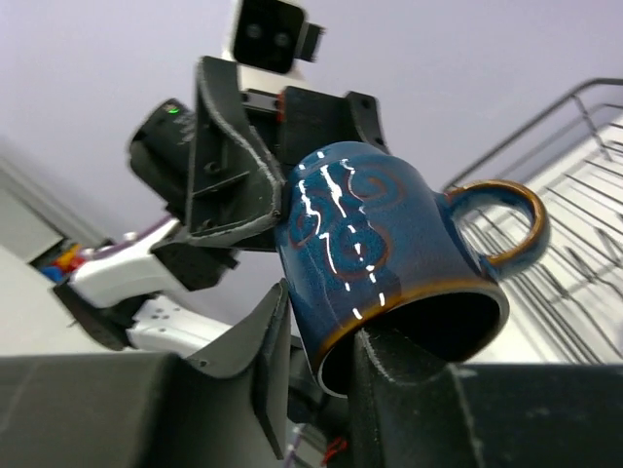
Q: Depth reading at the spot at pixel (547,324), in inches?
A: About 16.7 inches
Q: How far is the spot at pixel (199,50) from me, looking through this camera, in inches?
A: About 23.0 inches
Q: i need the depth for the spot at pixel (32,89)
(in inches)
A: About 24.5 inches
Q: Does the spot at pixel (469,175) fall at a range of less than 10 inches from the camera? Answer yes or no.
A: No
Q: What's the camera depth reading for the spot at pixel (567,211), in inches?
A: About 20.6 inches
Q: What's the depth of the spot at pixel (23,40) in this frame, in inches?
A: About 23.2 inches
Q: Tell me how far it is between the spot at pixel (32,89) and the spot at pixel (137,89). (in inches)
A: About 7.0 inches
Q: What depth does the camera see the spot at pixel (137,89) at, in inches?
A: About 24.2 inches
